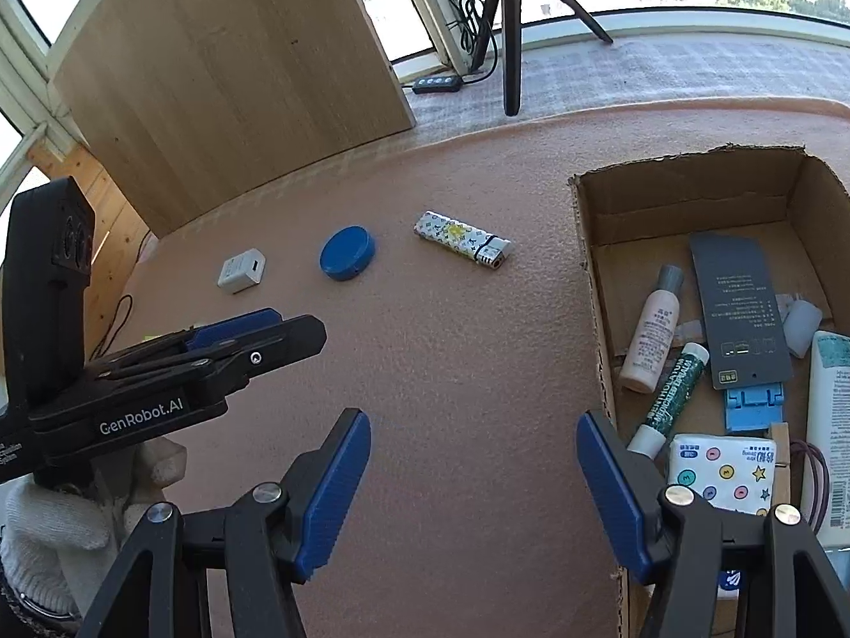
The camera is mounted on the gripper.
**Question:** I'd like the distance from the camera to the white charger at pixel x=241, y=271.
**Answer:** ~0.347 m.

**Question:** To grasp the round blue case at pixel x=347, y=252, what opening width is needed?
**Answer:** ~0.050 m.

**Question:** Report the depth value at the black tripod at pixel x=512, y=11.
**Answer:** ~0.295 m.

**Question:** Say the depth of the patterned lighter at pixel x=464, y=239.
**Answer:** ~0.281 m.

